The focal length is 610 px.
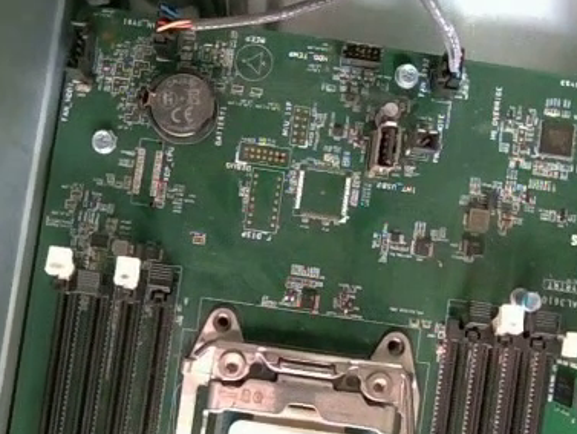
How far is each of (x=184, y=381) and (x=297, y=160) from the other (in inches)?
3.13

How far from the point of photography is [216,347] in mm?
187

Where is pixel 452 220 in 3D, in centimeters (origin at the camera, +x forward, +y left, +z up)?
(19.9, -5.3, -0.1)

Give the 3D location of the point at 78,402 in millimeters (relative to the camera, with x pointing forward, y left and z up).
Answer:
(184, 66, -58)

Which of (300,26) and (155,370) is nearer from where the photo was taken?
(155,370)

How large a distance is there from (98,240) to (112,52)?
62 mm

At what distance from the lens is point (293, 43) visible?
20.3cm

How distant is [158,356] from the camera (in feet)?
0.613

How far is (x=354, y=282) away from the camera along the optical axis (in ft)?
0.641

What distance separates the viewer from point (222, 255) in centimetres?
19.4

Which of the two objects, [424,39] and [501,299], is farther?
[424,39]

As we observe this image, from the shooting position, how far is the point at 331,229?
197 millimetres

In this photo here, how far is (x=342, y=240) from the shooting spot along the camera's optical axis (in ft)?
0.645

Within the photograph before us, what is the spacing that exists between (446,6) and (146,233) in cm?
13.2

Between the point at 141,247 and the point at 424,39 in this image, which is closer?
the point at 141,247

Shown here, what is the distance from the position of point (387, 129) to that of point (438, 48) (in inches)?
1.97

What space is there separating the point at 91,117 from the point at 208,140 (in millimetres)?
39

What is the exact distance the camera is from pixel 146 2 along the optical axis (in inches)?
8.59

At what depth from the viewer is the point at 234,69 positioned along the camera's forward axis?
20.1cm

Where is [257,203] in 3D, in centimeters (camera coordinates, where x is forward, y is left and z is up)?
(19.7, 1.0, 0.4)

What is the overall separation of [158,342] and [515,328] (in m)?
0.108
